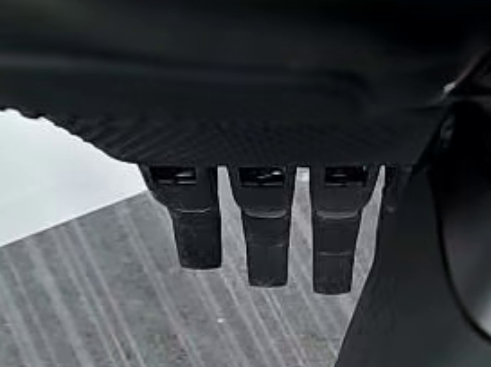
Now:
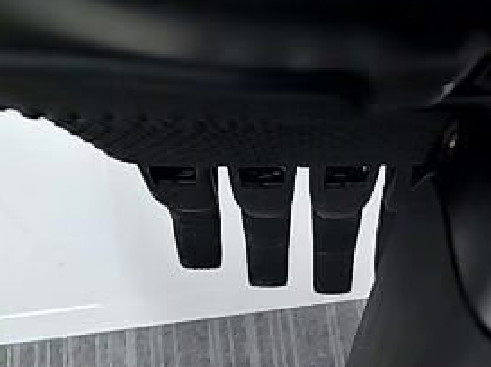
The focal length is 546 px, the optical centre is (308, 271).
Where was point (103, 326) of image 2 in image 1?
out of view
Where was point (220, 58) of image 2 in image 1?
on the gripper
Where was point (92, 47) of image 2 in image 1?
on the gripper
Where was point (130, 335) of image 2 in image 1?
out of view
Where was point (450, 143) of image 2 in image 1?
on the gripper
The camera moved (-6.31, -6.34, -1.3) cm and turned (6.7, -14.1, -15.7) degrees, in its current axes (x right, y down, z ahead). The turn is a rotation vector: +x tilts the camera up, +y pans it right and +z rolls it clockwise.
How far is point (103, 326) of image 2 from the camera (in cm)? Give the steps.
In image 1: out of view, so can't triangulate
Depth: about 61.7 cm
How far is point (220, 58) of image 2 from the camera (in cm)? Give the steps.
In image 1: it moves with the camera, so can't triangulate
Depth: about 5.6 cm
